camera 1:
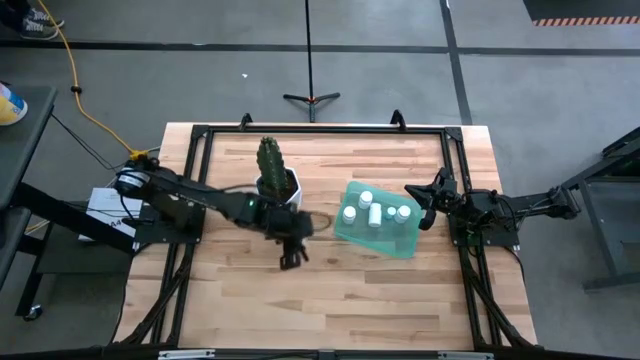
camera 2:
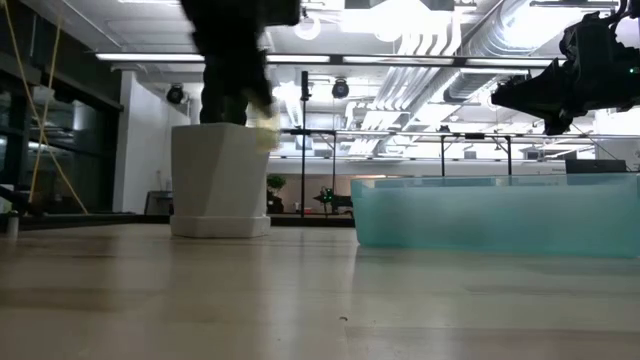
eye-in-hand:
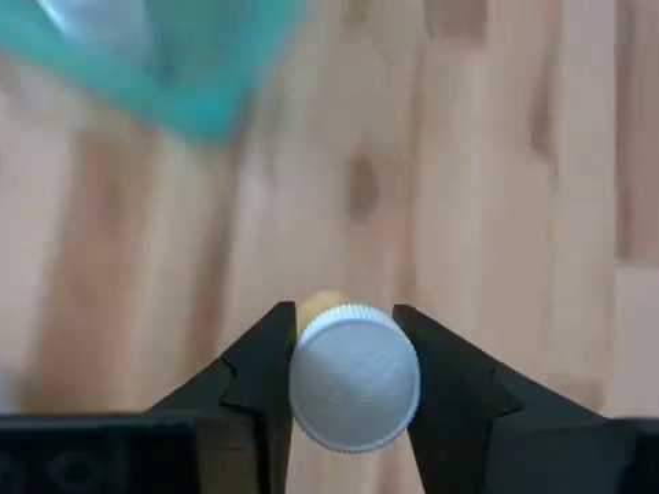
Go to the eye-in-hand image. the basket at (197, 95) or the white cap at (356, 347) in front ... the white cap
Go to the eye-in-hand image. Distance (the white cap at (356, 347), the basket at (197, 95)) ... 22.5 cm
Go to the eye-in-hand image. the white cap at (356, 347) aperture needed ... 2.5 cm
